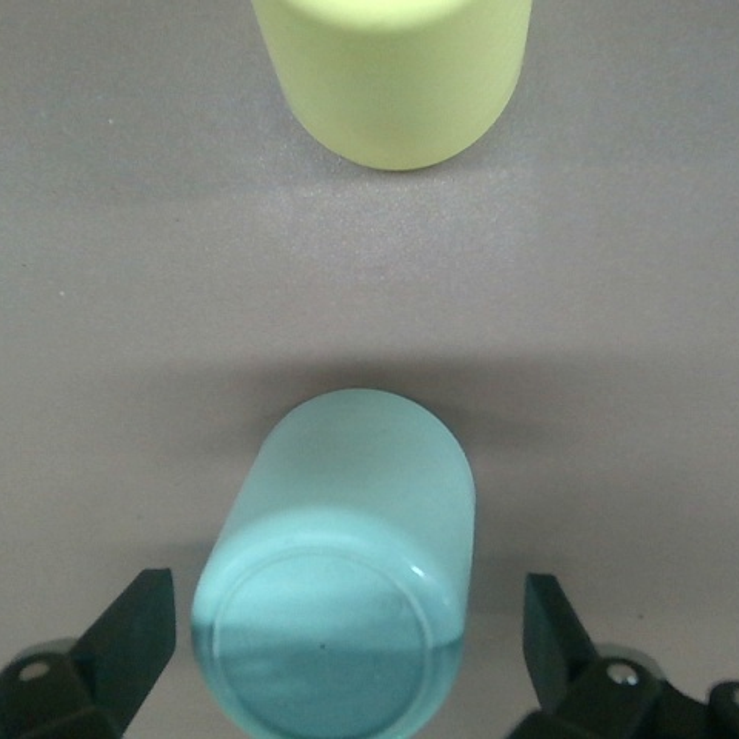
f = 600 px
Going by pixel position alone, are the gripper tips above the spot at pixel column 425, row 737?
yes
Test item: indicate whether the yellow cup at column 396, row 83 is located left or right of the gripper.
right
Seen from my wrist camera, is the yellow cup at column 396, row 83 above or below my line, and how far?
0.125 meters up
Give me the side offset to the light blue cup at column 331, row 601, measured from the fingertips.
0.002 meters left
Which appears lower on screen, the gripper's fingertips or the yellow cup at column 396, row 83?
the gripper's fingertips
